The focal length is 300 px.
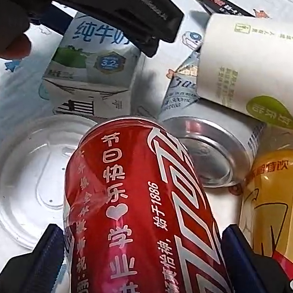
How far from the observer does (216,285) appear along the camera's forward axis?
8.3 centimetres

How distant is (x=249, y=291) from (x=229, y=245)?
0.069 ft

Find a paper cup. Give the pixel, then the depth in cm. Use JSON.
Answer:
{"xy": [280, 72], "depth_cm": 13.0}

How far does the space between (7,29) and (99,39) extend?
9.9 centimetres

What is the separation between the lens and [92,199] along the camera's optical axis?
102 millimetres

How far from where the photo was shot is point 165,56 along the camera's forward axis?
27.3cm

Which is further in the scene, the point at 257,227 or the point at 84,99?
the point at 84,99

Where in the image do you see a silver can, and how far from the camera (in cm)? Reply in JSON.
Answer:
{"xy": [214, 149], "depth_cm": 16.3}

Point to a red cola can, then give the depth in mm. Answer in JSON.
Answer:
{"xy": [146, 236], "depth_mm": 86}

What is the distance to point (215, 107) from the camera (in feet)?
0.54

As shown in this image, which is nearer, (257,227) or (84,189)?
(84,189)

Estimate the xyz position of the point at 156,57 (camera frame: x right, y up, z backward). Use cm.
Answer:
(1.0, 8.5, -27.2)

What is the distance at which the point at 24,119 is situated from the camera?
225 mm

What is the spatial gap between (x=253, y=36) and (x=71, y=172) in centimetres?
10.9

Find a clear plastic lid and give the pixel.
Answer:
[31,177]

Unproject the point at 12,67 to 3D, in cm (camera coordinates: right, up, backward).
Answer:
(-12.8, 7.6, -25.5)

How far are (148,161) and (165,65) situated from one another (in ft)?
0.57

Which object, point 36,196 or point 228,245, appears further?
point 36,196

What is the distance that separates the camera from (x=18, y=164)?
0.668 ft

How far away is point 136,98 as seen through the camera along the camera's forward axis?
24.3 cm

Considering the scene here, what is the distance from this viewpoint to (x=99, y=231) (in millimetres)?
91
